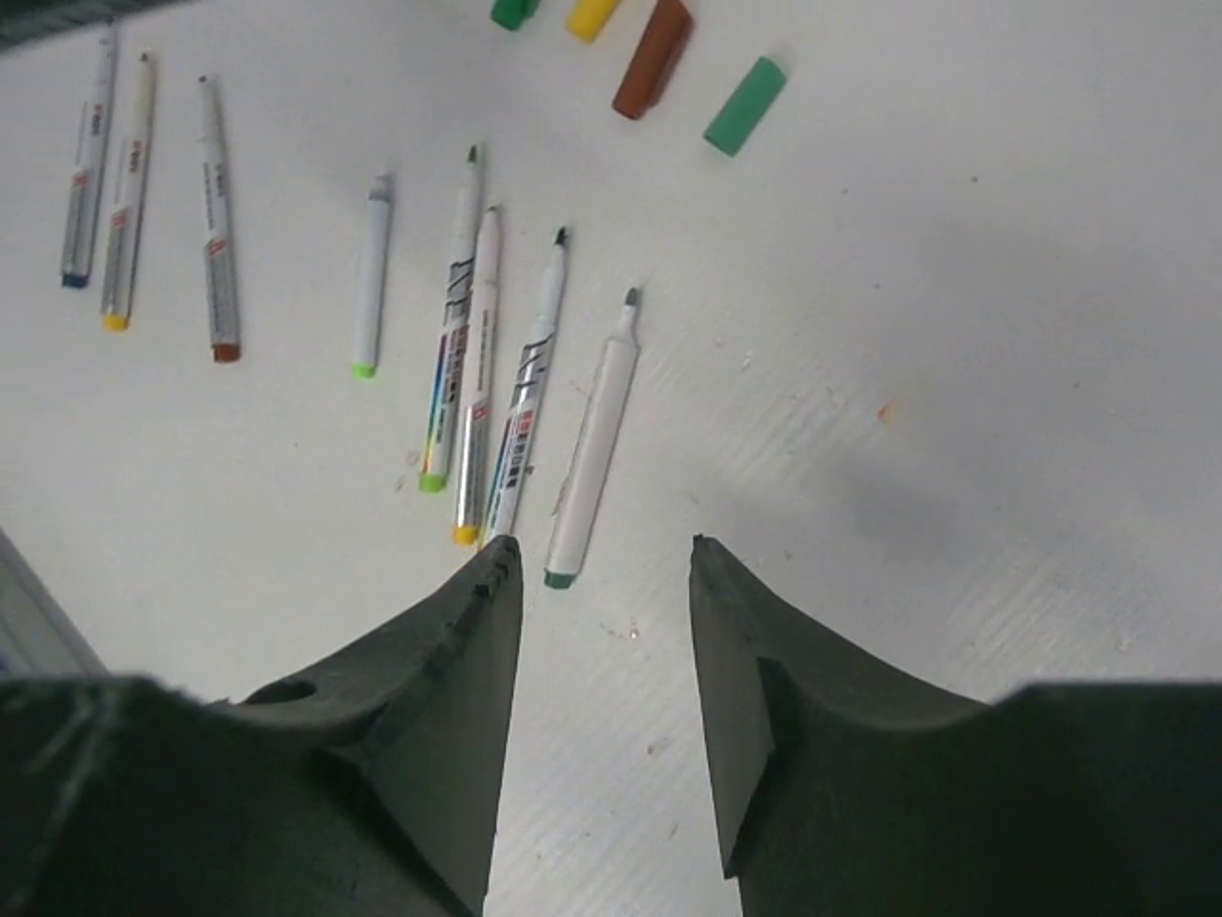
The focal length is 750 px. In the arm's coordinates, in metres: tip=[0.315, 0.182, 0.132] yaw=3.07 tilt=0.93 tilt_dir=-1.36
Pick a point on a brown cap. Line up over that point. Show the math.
Brown cap: at (669, 29)
Where the gripper would land: (729, 515)
Offset right in the picture: about -0.018 m
Offset up in the picture: about 0.167 m
Picture right, in the arm's axes = (cos(yaw), sin(yaw)) = (cos(3.07), sin(3.07)) = (-0.997, 0.072)
Picture up, in the arm's axes = (-sin(yaw), cos(yaw)) = (-0.072, -0.997)
Move = offset right * picture right + offset up * picture up = -0.018 * (-0.997, 0.072) + 0.167 * (-0.072, -0.997) = (0.006, -0.168) m
New position = tip + move = (0.315, 0.182) + (0.006, -0.168) = (0.321, 0.014) m
Length of the move = sqrt(0.006^2 + (-0.168)^2) = 0.168 m
Already lined up (within 0.02 m)? 0.168 >= 0.02, so no
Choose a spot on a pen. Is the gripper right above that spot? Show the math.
Pen: at (482, 333)
Where the gripper would land: (729, 515)
Offset right in the picture: about -0.093 m
Offset up in the picture: about 0.068 m
Picture right, in the arm's axes = (cos(yaw), sin(yaw)) = (cos(3.07), sin(3.07)) = (-0.997, 0.072)
Picture up, in the arm's axes = (-sin(yaw), cos(yaw)) = (-0.072, -0.997)
Move = offset right * picture right + offset up * picture up = -0.093 * (-0.997, 0.072) + 0.068 * (-0.072, -0.997) = (0.088, -0.074) m
New position = tip + move = (0.315, 0.182) + (0.088, -0.074) = (0.403, 0.108) m
Length of the move = sqrt(0.088^2 + (-0.074)^2) = 0.115 m
Lined up (within 0.02 m)? 0.115 >= 0.02, so no
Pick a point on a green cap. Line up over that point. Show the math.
Green cap: at (760, 85)
Where the gripper would land: (729, 515)
Offset right in the picture: about 0.013 m
Offset up in the picture: about 0.143 m
Picture right, in the arm's axes = (cos(yaw), sin(yaw)) = (cos(3.07), sin(3.07)) = (-0.997, 0.072)
Picture up, in the arm's axes = (-sin(yaw), cos(yaw)) = (-0.072, -0.997)
Move = offset right * picture right + offset up * picture up = 0.013 * (-0.997, 0.072) + 0.143 * (-0.072, -0.997) = (-0.023, -0.142) m
New position = tip + move = (0.315, 0.182) + (-0.023, -0.142) = (0.292, 0.040) m
Length of the move = sqrt((-0.023)^2 + (-0.142)^2) = 0.144 m
Already lined up (within 0.02 m)? 0.144 >= 0.02, so no
